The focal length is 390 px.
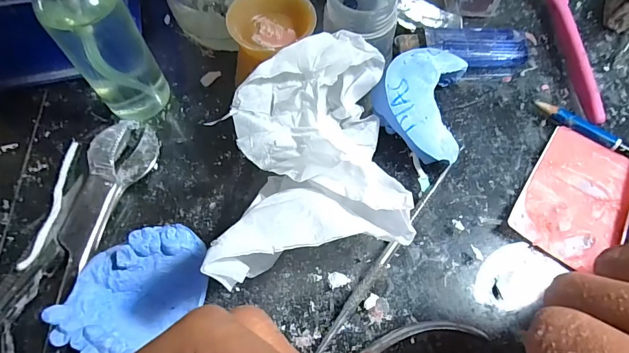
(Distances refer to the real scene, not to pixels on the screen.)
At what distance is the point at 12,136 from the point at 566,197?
0.303 m

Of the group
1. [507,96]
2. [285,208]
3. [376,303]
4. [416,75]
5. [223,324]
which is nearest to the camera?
[223,324]

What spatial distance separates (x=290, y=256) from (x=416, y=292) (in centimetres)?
6.2

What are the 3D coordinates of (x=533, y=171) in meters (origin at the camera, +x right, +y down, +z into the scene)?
(0.120, -0.003, 0.204)

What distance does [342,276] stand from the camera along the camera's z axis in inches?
7.20

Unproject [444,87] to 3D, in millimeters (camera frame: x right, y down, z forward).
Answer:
(78, -54, 229)

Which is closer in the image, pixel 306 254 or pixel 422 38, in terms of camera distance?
pixel 306 254

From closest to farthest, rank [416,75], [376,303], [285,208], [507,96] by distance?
[285,208] < [376,303] < [416,75] < [507,96]

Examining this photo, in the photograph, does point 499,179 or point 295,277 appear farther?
point 499,179

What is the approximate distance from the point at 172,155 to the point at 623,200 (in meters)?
0.240

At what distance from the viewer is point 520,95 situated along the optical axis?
22.9 centimetres

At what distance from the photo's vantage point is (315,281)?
18.4 centimetres

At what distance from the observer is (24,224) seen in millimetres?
200

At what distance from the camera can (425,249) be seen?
0.622 ft

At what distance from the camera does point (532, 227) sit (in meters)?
0.189

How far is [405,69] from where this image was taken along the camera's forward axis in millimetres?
202

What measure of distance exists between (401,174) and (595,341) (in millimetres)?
130

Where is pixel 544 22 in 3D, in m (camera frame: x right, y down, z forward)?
(0.157, -0.105, 0.255)

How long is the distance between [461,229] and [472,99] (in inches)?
3.30

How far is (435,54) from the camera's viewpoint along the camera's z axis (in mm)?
211

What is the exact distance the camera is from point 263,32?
20.5 cm

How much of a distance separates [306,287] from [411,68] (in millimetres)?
124

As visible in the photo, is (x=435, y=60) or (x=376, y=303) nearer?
(x=376, y=303)
